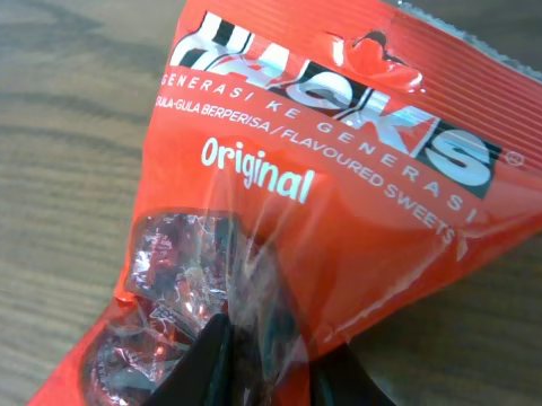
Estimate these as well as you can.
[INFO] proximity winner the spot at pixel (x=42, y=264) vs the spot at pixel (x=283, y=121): the spot at pixel (x=283, y=121)
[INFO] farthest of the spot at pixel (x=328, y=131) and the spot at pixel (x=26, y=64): the spot at pixel (x=26, y=64)
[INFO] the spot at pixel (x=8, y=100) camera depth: 16.1 cm
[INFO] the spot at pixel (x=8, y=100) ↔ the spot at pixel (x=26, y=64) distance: 1.8 cm
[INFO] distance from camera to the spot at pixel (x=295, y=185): 9.0 cm
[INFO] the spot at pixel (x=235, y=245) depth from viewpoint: 9.2 cm
